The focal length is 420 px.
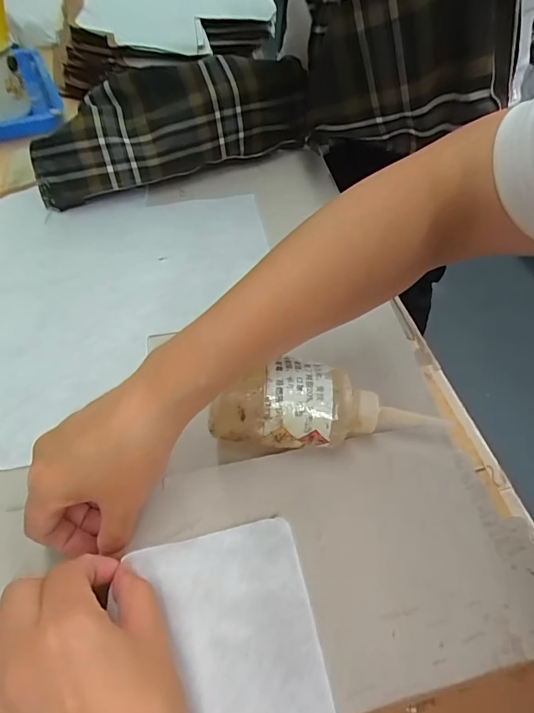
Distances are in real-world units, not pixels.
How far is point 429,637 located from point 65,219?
20.15 inches

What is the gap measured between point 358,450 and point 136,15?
0.935m

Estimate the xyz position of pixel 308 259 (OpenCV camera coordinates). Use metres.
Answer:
(0.025, -0.057, 0.251)

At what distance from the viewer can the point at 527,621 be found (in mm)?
249

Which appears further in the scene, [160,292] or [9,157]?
[9,157]

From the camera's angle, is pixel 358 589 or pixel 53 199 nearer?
pixel 358 589

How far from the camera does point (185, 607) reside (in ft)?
0.830

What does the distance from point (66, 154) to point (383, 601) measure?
0.520m

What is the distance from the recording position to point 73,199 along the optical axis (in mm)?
485

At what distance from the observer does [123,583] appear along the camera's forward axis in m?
0.235

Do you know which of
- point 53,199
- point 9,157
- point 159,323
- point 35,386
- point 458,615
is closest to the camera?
point 458,615

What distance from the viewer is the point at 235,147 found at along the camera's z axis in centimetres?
52.3

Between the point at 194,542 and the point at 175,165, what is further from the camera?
the point at 175,165

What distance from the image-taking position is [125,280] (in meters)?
0.423

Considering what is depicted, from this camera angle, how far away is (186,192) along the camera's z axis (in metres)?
0.524

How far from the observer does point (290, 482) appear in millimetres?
297

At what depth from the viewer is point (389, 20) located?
352mm

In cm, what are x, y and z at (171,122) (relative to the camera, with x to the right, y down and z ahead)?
(-10.8, -26.4, 47.7)

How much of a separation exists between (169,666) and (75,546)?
10.7 cm

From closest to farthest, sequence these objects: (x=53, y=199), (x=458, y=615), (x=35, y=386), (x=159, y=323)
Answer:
(x=458, y=615) → (x=35, y=386) → (x=159, y=323) → (x=53, y=199)

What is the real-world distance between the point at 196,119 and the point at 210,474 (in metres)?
0.398

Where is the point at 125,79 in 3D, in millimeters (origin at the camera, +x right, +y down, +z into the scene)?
(-162, -316, 482)

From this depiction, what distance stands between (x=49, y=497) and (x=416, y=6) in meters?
0.446
